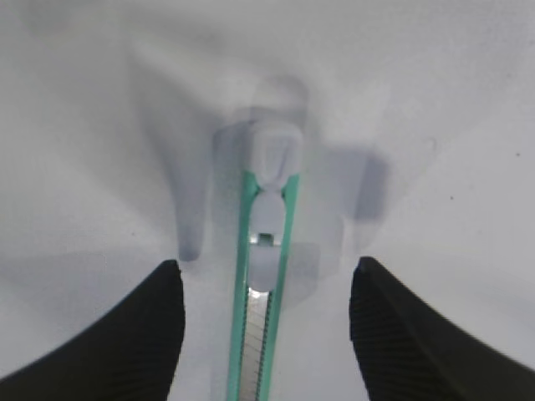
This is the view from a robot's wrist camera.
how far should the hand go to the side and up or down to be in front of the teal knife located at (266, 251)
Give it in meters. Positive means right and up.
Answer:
(0.000, 0.008)
